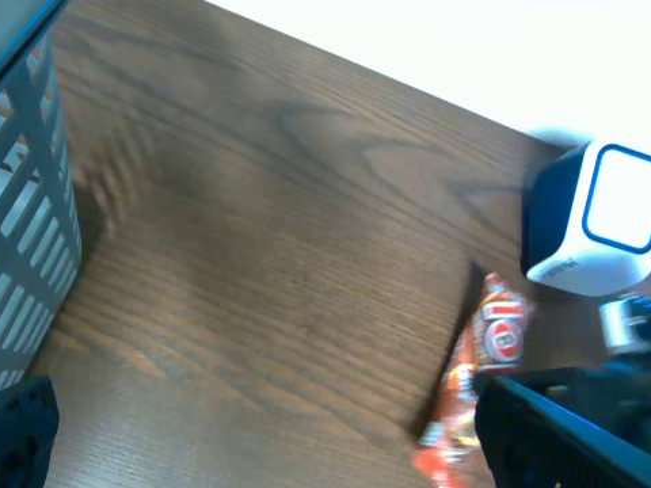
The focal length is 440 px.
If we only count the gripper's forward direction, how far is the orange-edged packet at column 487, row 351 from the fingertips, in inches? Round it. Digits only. 8
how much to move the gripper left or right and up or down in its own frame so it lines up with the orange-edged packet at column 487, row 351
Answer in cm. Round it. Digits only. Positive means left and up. -18, -16
